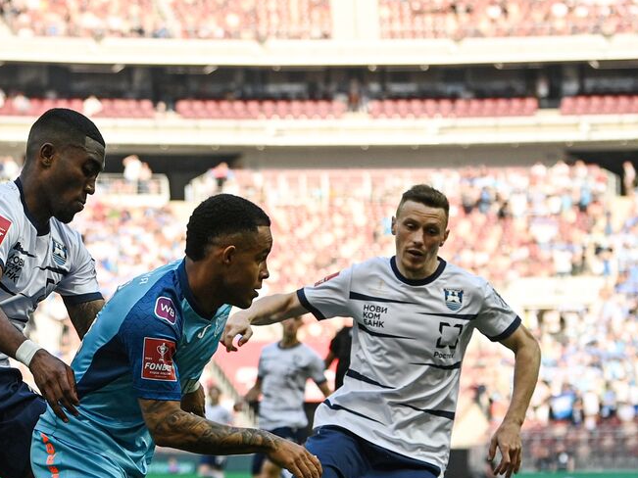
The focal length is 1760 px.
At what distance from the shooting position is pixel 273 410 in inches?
730

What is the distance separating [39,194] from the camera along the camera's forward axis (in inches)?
289

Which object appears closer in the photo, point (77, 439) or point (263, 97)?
point (77, 439)

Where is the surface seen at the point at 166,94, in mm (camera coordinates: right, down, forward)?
(-4724, -4468, 54513)

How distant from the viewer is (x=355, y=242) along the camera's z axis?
47.9 metres

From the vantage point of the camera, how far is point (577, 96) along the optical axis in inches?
2145

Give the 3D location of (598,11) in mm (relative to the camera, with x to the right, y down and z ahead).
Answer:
(8291, -6771, 53446)

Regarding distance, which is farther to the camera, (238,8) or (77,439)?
(238,8)

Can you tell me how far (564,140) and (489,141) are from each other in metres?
2.20

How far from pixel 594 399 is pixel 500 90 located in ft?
55.4

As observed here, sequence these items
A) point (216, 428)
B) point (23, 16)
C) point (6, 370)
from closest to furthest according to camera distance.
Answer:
point (216, 428) → point (6, 370) → point (23, 16)

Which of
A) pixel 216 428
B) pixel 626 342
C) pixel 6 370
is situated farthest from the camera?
pixel 626 342

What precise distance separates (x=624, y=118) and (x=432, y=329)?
1779 inches

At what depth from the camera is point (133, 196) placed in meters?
50.4

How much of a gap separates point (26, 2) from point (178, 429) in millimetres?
48477

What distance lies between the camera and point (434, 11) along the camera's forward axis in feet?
179

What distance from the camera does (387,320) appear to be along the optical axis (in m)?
9.27

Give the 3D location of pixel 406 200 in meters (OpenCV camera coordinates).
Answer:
(0.45, -0.20, 9.11)

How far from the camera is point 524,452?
37.9 metres

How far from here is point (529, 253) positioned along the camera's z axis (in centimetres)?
4668

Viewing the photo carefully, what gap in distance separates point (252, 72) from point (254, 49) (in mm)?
1814

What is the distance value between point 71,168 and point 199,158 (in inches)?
1891

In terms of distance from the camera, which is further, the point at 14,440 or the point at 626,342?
the point at 626,342
